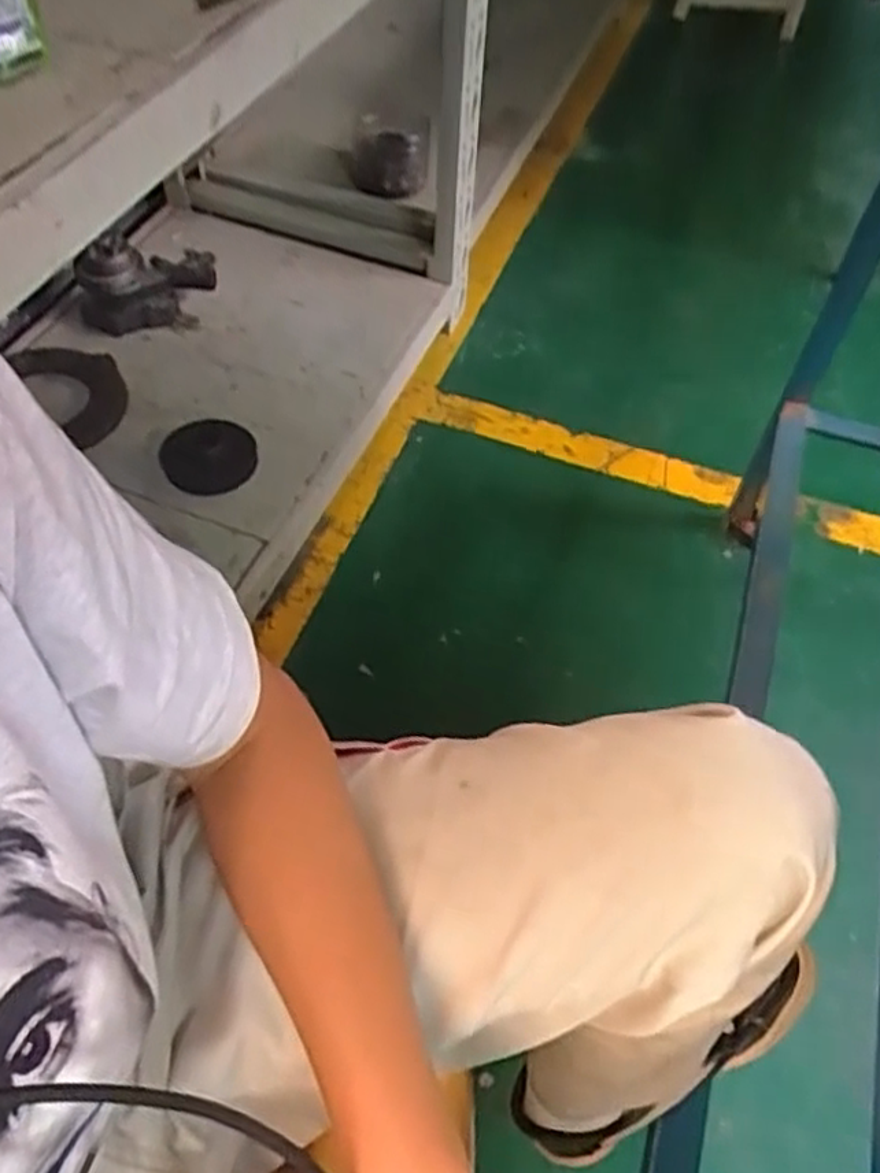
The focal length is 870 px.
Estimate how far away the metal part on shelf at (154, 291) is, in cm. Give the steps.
Endpoints: (75, 279), (217, 279)
Actual span ≈ 22.8 cm
Apparent span = 217 − 75 = 142 px
Depth = focal length × actual span / apparent span = 870 × 22.8 / 142 = 139.7 cm
